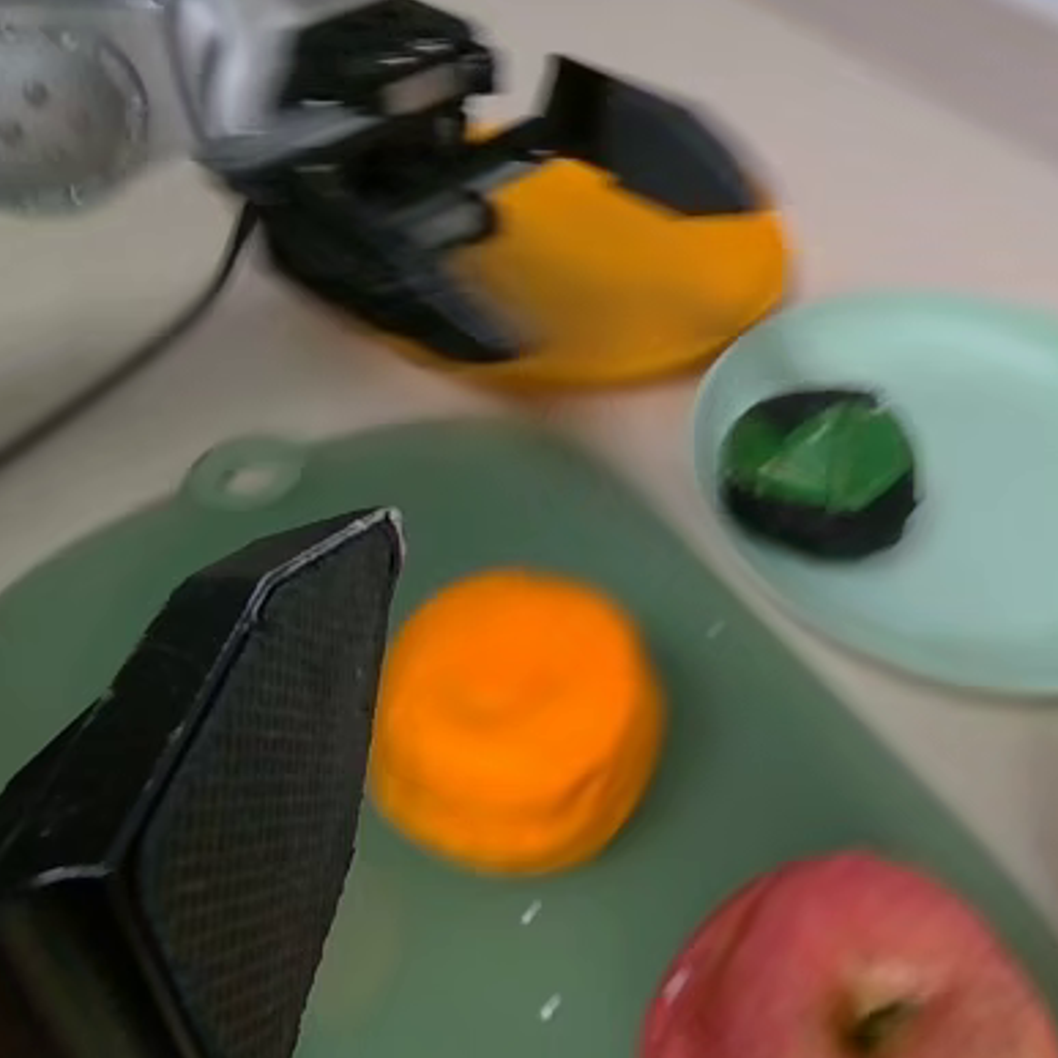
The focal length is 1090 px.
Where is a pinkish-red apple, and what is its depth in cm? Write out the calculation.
Pixel: (843, 993)
Edge pixels: (662, 988), (1034, 988)
Apparent size = 1034 - 662 = 372 px
Actual size ~ 7.0 cm
Distance = focal length * actual size / apparent size = 1090 * 7.0 / 372 = 20.5 cm
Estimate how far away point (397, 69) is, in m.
0.262
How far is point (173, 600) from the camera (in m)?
0.075
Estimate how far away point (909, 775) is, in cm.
30.1
